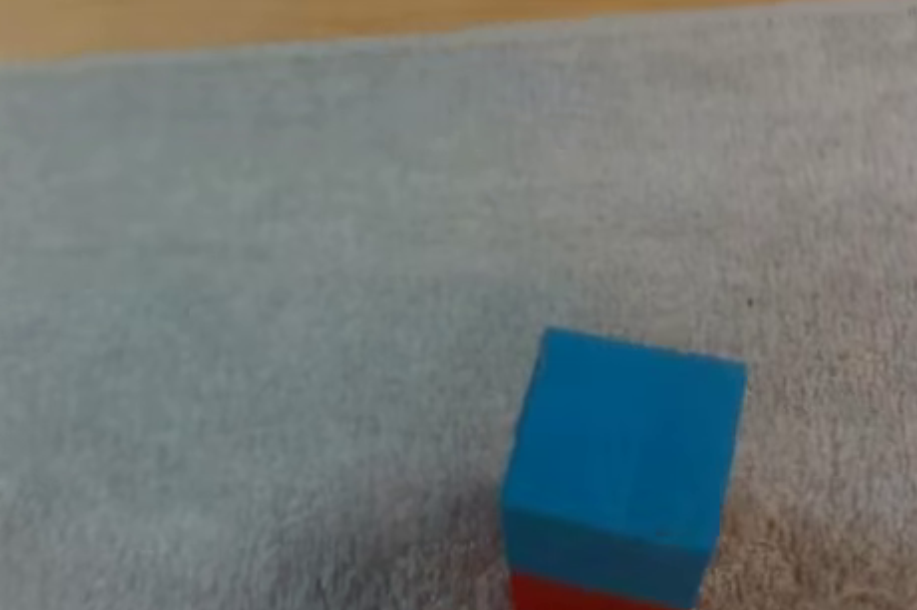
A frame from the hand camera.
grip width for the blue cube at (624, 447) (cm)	4
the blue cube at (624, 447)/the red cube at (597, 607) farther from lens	red cube
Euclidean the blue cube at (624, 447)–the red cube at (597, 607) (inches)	2
